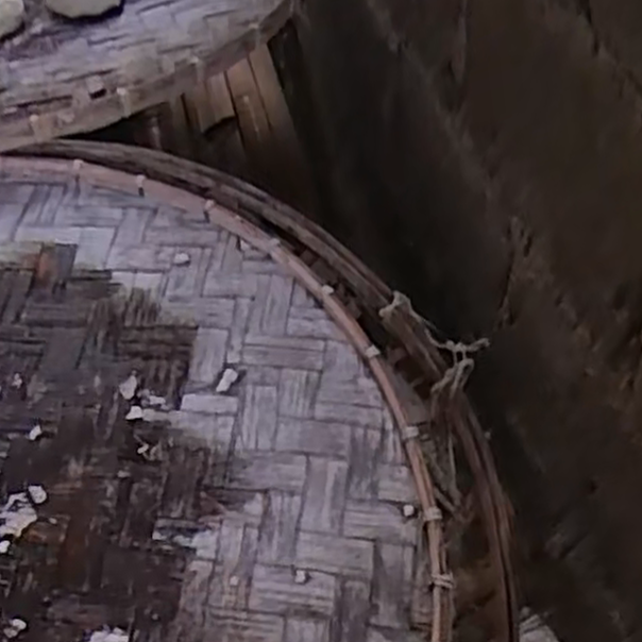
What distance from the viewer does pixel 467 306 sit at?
2.855ft

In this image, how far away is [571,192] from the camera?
0.64 meters

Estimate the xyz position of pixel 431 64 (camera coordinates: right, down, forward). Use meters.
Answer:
(0.099, -0.236, 0.824)

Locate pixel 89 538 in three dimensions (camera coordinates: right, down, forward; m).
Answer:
(-0.142, 0.134, 0.490)

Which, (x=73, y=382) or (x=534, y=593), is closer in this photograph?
(x=73, y=382)

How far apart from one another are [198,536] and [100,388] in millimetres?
132

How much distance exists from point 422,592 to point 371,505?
6.1 centimetres

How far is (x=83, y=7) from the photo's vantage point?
2.840 feet

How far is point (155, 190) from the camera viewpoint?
0.67 m

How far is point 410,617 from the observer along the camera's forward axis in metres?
0.48

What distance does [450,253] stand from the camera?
90.9cm

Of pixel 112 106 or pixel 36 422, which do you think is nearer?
pixel 36 422

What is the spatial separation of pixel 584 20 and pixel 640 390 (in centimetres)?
24.2

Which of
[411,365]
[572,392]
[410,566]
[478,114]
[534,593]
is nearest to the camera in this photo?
[410,566]

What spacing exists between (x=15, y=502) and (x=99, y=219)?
0.841ft

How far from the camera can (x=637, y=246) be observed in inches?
22.54

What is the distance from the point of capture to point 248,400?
1.832 feet

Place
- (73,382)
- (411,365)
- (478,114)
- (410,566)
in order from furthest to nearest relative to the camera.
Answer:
(478,114) > (411,365) > (73,382) > (410,566)

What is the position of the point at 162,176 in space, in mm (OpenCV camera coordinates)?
(-132, -118, 692)

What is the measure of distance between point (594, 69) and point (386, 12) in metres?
0.39

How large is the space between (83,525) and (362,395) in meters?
0.20

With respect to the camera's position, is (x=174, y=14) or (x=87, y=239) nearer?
(x=87, y=239)

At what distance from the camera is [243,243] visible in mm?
646
